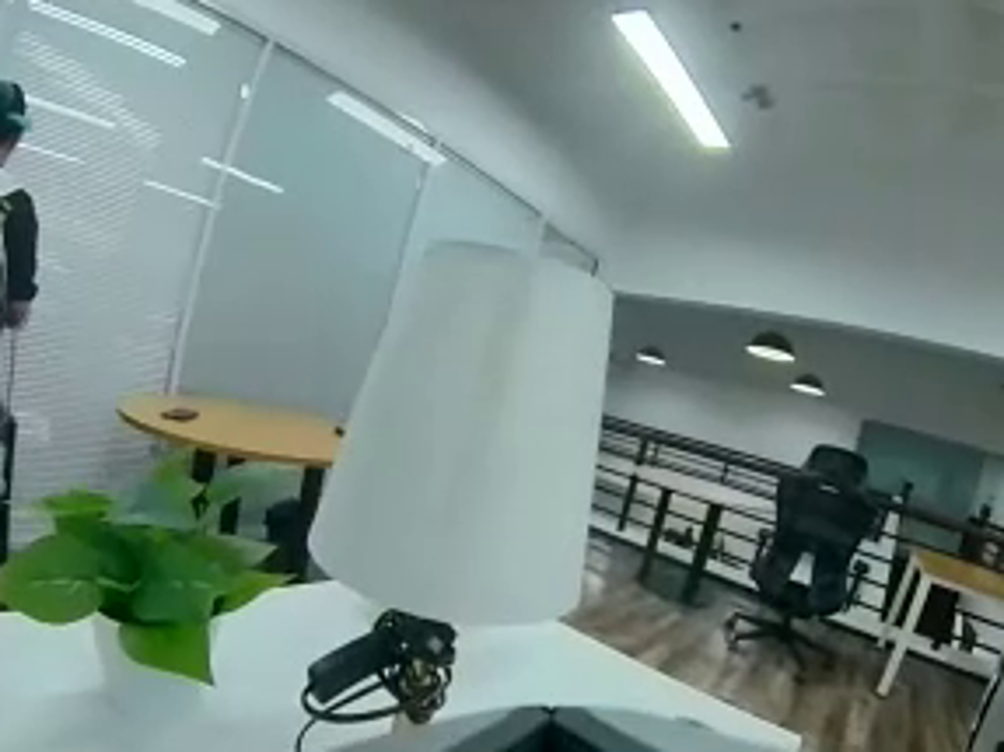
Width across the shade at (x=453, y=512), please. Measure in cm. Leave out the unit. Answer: 11.6
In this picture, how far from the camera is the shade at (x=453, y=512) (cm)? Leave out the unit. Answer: 22.3
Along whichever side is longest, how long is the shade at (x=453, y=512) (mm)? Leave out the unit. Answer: 164
